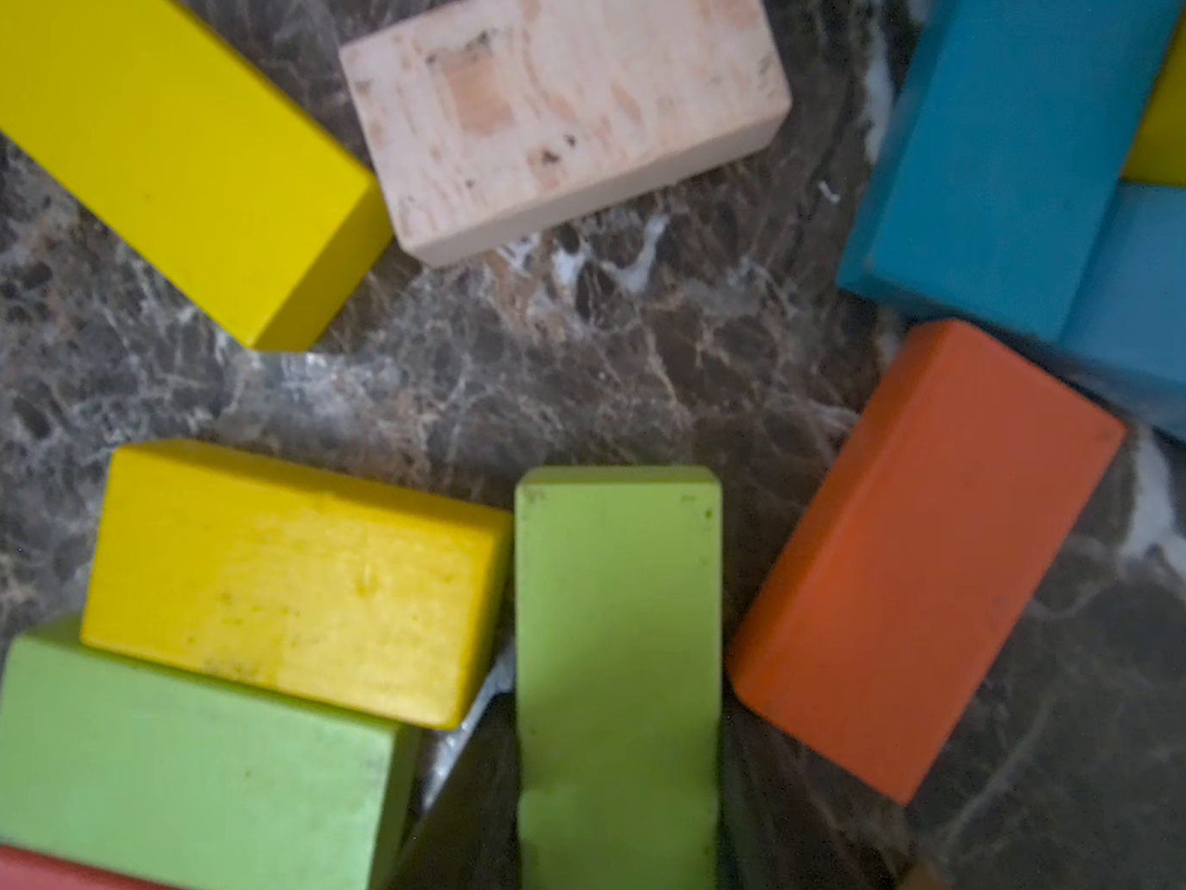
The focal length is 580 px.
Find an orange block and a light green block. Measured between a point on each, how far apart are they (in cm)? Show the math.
Orange block: at (925, 557), depth ≈ 8.1 cm
Light green block: at (618, 594), depth ≈ 8.2 cm
Gap in the image plane ≈ 4.4 cm
Depth gap = 8.2 - 8.1 = 0.1 cm
Distance = sqrt(gap in the image plane^2 + depth gap^2) = sqrt(4.4^2 + 0.1^2) = 4.4 cm
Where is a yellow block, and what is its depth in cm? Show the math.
Pixel: (292, 576)
Edges: (99, 537), (495, 625)
Span in the image = sqrt((495 - 99)^2 + (625 - 537)^2) = 406 px
True span ≈ 6.1 cm
Distance = focal length * true span / span in the image = 580 * 6.1 / 406 = 8.7 cm
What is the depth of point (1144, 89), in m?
0.080
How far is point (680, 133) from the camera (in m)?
0.082
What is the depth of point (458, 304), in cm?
9.8
